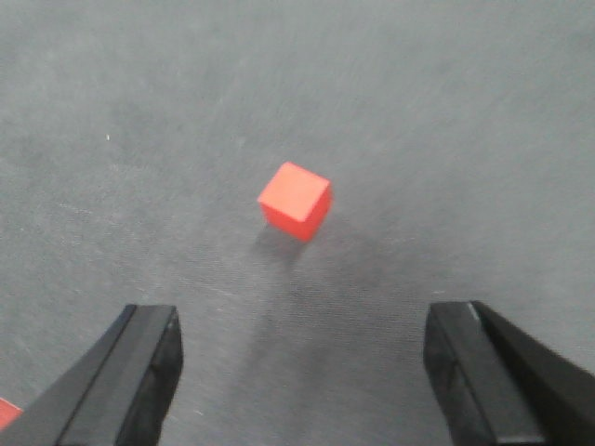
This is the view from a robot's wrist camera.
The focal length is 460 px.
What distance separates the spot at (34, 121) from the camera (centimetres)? 41.6 centimetres.
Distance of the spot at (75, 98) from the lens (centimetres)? 42.6 centimetres.
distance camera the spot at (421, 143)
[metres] 0.368 metres.
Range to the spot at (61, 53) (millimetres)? 461 millimetres.
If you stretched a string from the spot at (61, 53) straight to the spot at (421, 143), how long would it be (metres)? 0.360 metres.
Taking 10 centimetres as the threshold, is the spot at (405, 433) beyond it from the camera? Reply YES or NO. YES.
